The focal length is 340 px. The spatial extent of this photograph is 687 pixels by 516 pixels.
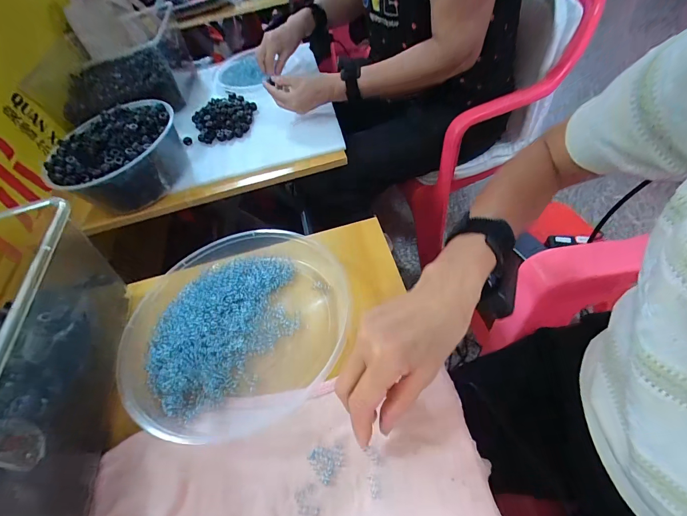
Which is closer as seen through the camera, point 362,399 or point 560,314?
point 362,399

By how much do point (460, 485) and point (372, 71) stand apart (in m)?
0.627

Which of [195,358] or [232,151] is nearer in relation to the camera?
[195,358]

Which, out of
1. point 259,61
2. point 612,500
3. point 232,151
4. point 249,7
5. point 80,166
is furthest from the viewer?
point 249,7

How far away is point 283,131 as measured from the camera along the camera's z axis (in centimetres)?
65.9

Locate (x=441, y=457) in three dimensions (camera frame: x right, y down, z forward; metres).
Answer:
(0.080, 0.163, 0.270)

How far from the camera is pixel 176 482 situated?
0.288 meters

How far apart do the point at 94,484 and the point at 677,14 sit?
1.070 metres

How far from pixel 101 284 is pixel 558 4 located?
0.807m

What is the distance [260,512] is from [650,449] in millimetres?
308

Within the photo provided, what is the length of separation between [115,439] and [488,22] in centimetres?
74.4

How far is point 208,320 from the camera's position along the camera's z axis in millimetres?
366

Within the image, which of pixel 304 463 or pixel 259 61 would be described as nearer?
pixel 304 463

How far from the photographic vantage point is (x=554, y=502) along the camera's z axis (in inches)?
15.38

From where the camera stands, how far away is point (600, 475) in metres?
0.387

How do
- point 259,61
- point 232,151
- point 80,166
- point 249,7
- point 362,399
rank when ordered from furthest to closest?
point 249,7, point 259,61, point 232,151, point 80,166, point 362,399

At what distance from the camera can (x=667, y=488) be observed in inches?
9.84

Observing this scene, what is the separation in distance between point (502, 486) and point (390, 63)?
0.675 meters

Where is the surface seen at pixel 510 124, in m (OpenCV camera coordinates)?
(0.352, -0.281, 0.705)

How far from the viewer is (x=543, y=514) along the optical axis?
15.24 inches

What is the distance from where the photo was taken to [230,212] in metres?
0.875

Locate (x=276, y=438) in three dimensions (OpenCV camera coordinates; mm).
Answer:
(-59, 159, 296)

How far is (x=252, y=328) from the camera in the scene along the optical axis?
14.23 inches
